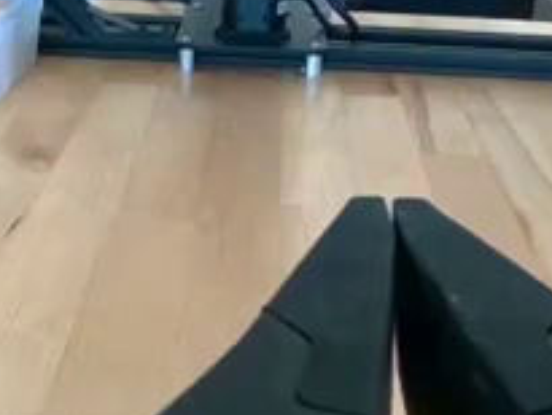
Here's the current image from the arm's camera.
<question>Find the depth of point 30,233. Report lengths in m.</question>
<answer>0.487</answer>
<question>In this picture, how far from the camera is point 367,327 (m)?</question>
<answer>0.072</answer>
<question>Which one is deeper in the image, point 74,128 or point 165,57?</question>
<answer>point 165,57</answer>
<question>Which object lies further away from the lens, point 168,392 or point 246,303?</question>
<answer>point 246,303</answer>
